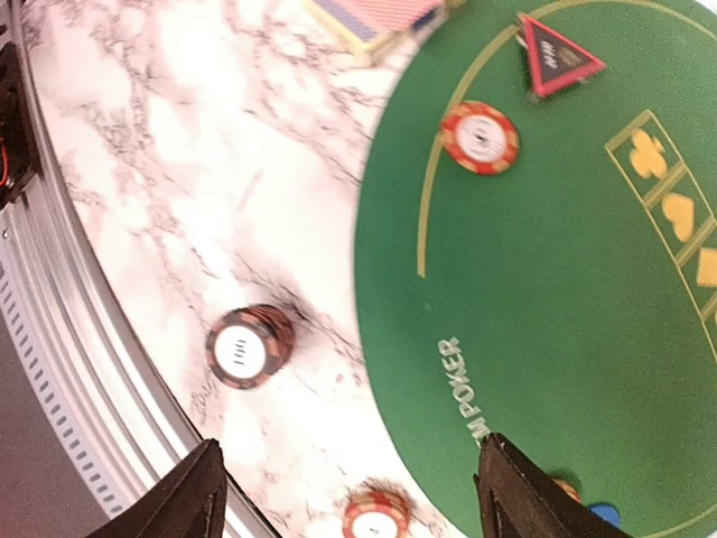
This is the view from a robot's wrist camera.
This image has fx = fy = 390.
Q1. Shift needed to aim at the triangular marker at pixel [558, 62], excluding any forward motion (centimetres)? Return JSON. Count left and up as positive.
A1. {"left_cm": -12.9, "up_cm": 11.7}

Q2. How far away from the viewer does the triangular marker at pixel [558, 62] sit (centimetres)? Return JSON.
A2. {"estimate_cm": 19.2}

